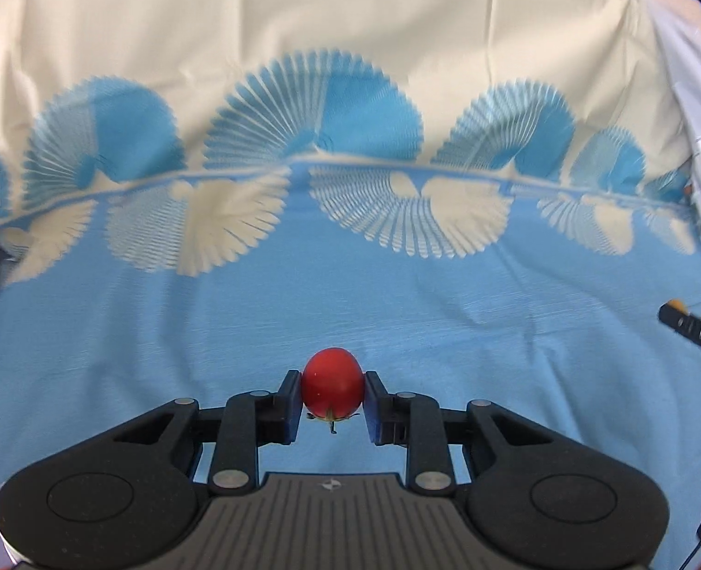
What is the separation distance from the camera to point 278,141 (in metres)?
0.381

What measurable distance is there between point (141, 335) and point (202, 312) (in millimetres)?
61

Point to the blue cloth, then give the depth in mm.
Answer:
(136, 357), 247 mm

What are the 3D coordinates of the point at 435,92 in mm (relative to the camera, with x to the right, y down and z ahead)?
(105, -232, 361)

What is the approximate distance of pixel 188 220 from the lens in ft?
1.112

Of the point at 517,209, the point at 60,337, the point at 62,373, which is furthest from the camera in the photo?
the point at 517,209

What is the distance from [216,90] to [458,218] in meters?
0.321

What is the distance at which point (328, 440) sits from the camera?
22.8 centimetres

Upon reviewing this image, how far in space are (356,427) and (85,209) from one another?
0.436 meters

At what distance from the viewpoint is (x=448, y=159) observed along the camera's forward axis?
1.298ft

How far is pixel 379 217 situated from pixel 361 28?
0.230 meters

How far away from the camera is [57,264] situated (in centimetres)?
30.7

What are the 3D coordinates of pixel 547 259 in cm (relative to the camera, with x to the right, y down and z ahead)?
(23.5, -3.2, 36.3)

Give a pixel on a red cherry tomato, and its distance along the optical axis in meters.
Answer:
[332, 379], 0.130 meters

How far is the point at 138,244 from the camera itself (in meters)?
0.323

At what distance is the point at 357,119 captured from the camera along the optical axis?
14.70 inches

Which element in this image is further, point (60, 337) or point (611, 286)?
point (611, 286)

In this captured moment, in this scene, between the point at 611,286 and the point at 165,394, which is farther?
the point at 611,286

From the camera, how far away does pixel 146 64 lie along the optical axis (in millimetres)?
285
